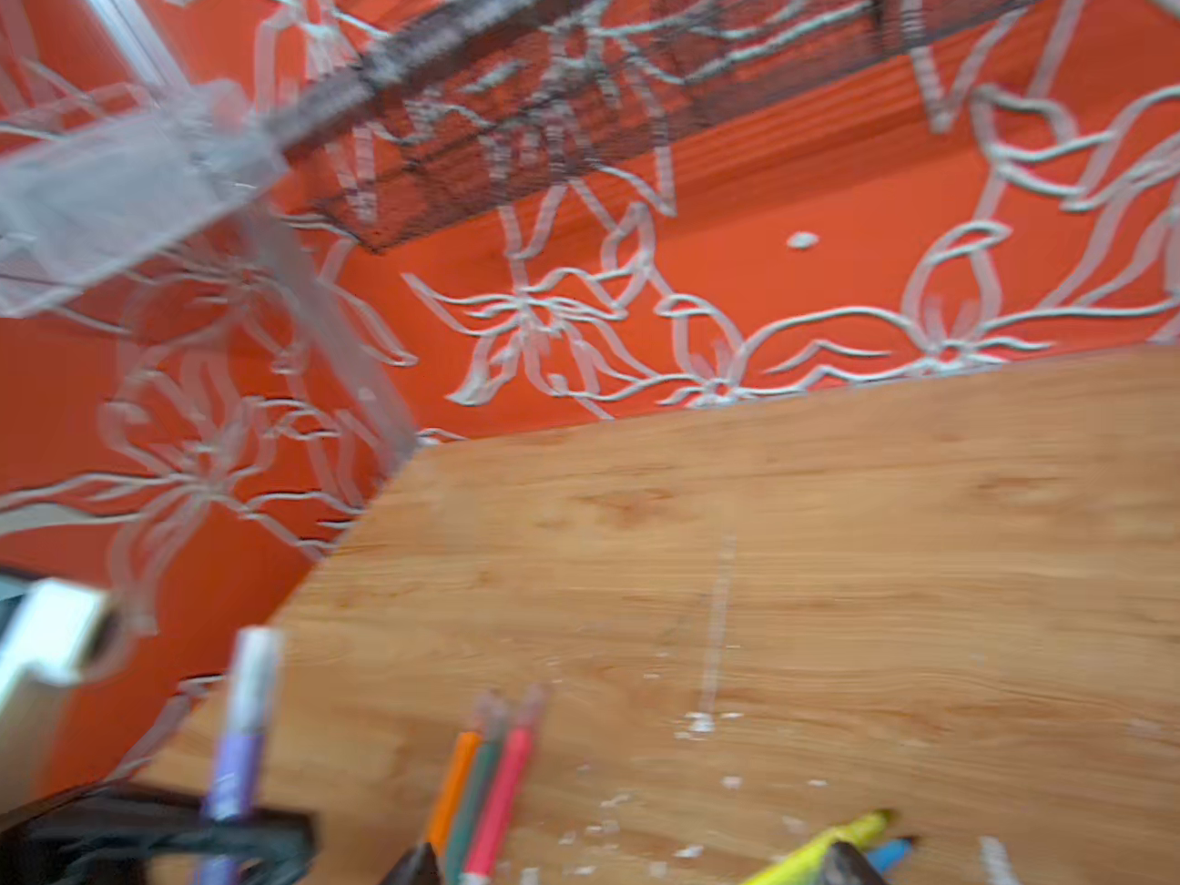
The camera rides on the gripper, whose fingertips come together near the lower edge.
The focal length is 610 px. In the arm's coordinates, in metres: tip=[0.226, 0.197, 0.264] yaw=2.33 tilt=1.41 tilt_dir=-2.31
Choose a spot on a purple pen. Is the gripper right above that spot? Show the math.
Purple pen: pixel (228, 764)
Spot straight below the gripper: below the image
Gap right in the image ≈ -0.173 m
Gap up in the image ≈ 0.085 m
Image right, in the arm's axes = (cos(yaw), sin(yaw)) = (cos(2.33), sin(2.33)) = (-0.688, 0.725)
Image up, in the arm's axes = (-sin(yaw), cos(yaw)) = (-0.725, -0.688)
Move = gap right × image right + gap up × image up = -0.173 × (-0.688, 0.725) + 0.085 × (-0.725, -0.688) = (0.057, -0.184) m
Target = tip + move = (0.226, 0.197) + (0.057, -0.184) = (0.283, 0.013) m
Distance to move = √(0.057² + (-0.184)²) = 0.193 m
Lined up (within 0.02 m)? 0.193 ≥ 0.02, so no
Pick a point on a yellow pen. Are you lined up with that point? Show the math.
Yellow pen: pixel (778, 882)
Spot straight below the gripper: below the image
Gap right in the image ≈ -0.017 m
Gap up in the image ≈ 0.099 m
Image right, in the arm's axes = (cos(yaw), sin(yaw)) = (cos(2.33), sin(2.33)) = (-0.688, 0.725)
Image up, in the arm's axes = (-sin(yaw), cos(yaw)) = (-0.725, -0.688)
Move = gap right × image right + gap up × image up = -0.017 × (-0.688, 0.725) + 0.099 × (-0.725, -0.688) = (-0.060, -0.080) m
Target = tip + move = (0.226, 0.197) + (-0.060, -0.080) = (0.166, 0.117) m
Distance to move = √((-0.060)² + (-0.080)²) = 0.100 m
Lined up (within 0.02 m)? 0.100 ≥ 0.02, so no
